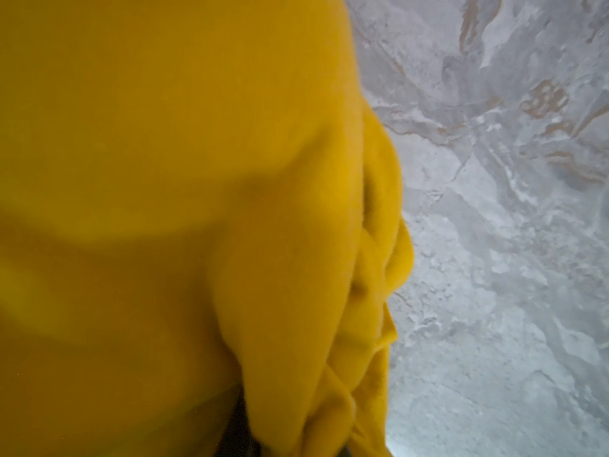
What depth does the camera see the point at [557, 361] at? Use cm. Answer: 13.9 cm from the camera.
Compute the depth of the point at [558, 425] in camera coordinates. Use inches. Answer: That's 5.5 in.
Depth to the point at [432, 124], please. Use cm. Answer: About 12.7 cm from the camera.
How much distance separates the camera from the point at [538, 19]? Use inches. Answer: The camera is 5.4 in from the point at [538, 19].
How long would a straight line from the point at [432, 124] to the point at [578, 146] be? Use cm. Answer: Approximately 7.9 cm.
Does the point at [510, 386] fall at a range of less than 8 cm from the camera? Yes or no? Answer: no
